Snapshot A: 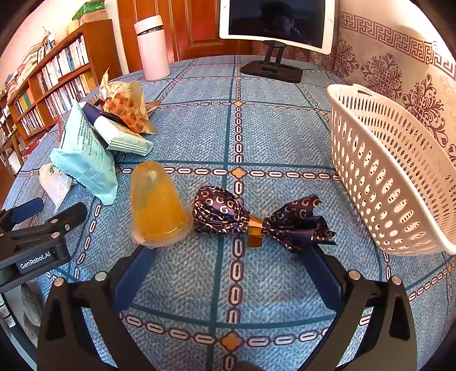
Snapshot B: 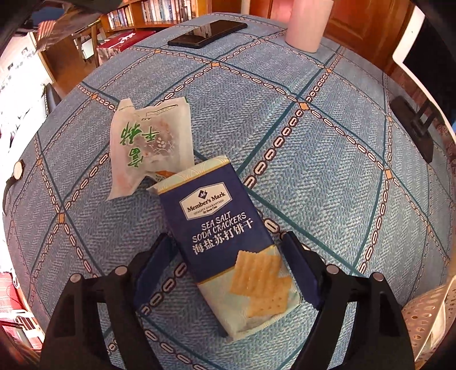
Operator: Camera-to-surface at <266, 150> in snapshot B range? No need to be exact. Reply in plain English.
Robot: Close to 0.14 m.
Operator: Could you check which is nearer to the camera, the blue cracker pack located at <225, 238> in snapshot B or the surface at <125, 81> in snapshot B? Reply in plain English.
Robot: Looks like the blue cracker pack located at <225, 238> in snapshot B.
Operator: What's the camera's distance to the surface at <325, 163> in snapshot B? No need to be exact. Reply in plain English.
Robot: Roughly 0.14 m.
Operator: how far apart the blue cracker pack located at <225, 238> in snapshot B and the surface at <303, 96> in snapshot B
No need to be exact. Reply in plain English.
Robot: Close to 0.18 m.
